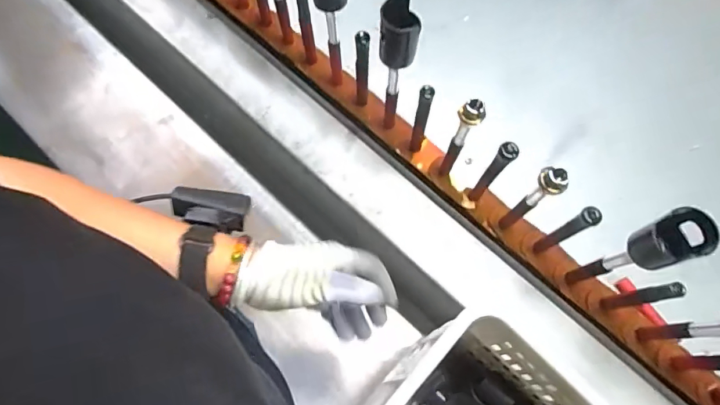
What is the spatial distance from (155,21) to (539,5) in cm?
64.4

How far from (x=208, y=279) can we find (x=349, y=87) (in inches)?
16.15

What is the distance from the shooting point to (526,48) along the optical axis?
737 mm

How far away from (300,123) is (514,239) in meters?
0.355

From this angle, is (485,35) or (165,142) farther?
(165,142)

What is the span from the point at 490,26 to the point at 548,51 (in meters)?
0.103

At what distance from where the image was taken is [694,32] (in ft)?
2.455

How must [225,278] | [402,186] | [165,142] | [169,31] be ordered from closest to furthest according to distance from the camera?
[225,278], [402,186], [169,31], [165,142]

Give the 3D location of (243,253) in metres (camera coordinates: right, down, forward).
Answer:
(-0.102, 0.044, 0.395)

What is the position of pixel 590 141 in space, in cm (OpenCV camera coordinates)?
(35.0, -9.2, 69.2)

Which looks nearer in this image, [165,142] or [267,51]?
[267,51]

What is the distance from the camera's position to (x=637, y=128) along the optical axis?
69.5 cm

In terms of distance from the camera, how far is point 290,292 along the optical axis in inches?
15.59

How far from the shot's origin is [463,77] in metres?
0.751

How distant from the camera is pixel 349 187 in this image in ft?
2.146

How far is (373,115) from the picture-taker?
0.683 meters

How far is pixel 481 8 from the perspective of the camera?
77.2 cm

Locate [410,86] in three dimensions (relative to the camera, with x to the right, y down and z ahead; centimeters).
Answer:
(8.5, -19.4, 75.9)

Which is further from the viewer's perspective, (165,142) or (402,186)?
(165,142)

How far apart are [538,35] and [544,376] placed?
1.724 ft

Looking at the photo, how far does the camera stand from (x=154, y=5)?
773 millimetres

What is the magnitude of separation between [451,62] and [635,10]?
1.026ft

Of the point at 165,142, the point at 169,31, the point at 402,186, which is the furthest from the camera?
the point at 165,142
